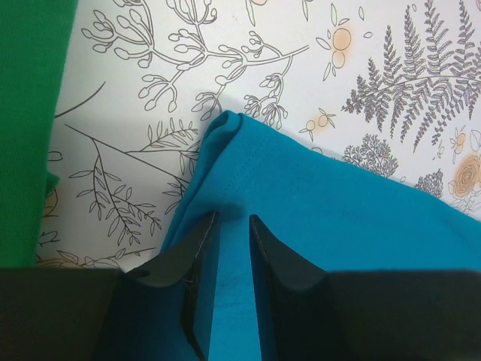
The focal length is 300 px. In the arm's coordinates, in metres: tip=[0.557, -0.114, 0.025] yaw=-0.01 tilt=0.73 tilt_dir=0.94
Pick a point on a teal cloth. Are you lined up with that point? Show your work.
Teal cloth: pixel (346, 217)
Where the gripper would land if lowered straight down: (228, 215)
Error right in the image ~ 0.085 m
Error up in the image ~ -0.017 m
Image right, in the arm's axes = (cos(yaw), sin(yaw)) = (cos(-0.01), sin(-0.01)) = (1.000, -0.010)
Image up, in the arm's axes = (-sin(yaw), cos(yaw)) = (0.010, 1.000)
Move = error right * image right + error up * image up = 0.085 * (1.000, -0.010) + (-0.017) * (0.010, 1.000) = (0.085, -0.018) m
Target = tip + move = (0.557, -0.114) + (0.085, -0.018) = (0.642, -0.132) m
Length of the move = sqrt(0.085**2 + (-0.018)**2) = 0.087 m
Lined up (within 0.02 m)? 0.087 >= 0.02, so no
